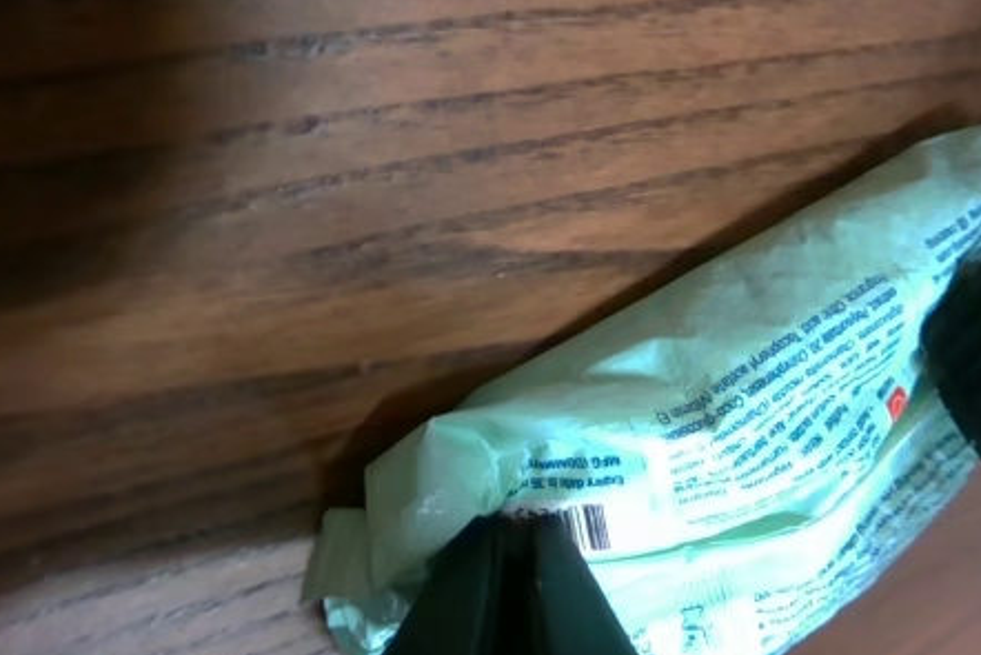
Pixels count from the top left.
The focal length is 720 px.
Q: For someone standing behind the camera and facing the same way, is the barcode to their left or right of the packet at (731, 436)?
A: left
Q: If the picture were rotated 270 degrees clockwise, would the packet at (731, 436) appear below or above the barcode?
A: above
